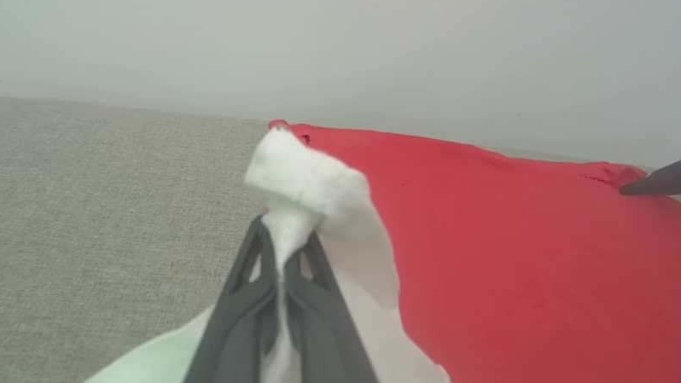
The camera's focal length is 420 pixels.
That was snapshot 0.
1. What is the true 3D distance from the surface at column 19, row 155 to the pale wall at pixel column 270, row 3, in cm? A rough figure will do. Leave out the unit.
31
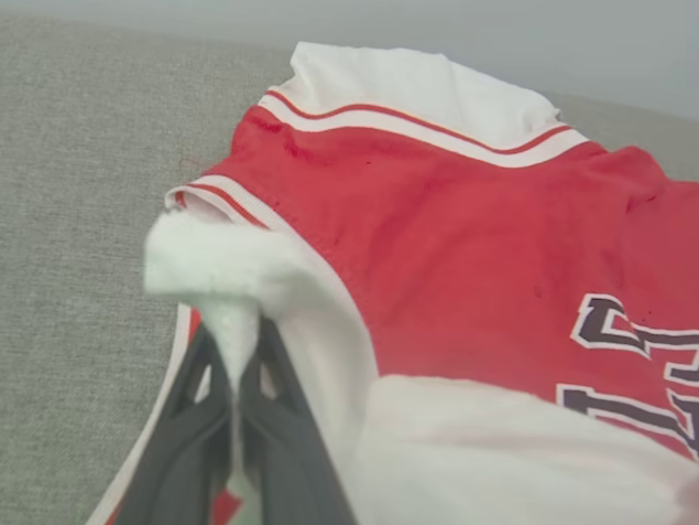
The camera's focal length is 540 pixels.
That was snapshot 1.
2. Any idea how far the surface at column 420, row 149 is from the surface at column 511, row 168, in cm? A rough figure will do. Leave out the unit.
5
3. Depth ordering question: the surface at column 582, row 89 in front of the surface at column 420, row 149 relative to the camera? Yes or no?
no
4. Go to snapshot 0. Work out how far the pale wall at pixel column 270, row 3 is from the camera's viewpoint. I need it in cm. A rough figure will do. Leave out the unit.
48
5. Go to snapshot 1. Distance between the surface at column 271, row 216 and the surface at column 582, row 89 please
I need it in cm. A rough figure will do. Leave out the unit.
48
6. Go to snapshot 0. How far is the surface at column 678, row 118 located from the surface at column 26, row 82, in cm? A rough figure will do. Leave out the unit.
89
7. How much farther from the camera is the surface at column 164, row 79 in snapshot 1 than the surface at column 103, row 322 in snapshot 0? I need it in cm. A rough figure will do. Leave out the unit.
9
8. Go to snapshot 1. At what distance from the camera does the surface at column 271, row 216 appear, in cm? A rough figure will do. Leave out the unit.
21
